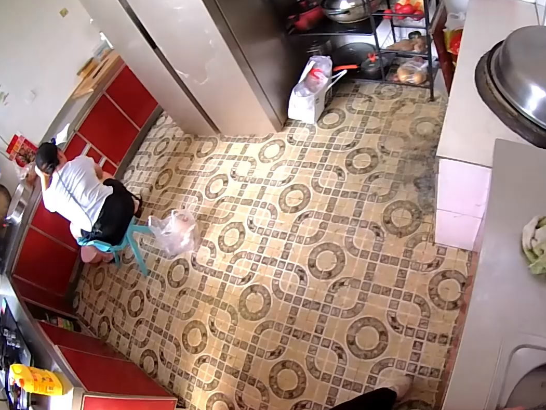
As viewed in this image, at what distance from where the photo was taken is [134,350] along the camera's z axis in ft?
5.946

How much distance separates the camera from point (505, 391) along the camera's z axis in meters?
0.400

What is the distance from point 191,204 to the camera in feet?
7.134

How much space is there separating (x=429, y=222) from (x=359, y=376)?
806mm

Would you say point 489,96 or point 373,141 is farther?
point 373,141

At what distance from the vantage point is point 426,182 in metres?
1.530

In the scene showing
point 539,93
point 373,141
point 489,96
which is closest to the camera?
point 539,93

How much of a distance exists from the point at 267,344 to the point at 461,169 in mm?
1175

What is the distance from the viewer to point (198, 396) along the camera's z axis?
4.859 feet

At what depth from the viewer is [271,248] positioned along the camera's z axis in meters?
1.732

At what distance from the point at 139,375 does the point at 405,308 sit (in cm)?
164.0

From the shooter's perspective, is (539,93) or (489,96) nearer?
(539,93)

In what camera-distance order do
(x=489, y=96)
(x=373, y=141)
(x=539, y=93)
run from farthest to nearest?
(x=373, y=141), (x=489, y=96), (x=539, y=93)

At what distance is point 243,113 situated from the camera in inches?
82.05

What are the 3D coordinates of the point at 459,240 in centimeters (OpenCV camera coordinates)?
(78.2, 13.9, 118.8)

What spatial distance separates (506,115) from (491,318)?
689 mm

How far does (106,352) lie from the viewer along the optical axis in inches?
78.02

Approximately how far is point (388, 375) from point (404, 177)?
3.353 ft

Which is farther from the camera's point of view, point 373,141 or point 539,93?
point 373,141

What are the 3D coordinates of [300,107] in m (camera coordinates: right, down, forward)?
(0.150, -0.611, 1.963)

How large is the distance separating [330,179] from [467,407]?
1.474 meters

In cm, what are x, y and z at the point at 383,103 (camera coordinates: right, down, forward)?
(68.2, -67.8, 194.2)

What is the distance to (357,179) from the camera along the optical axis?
1.723m
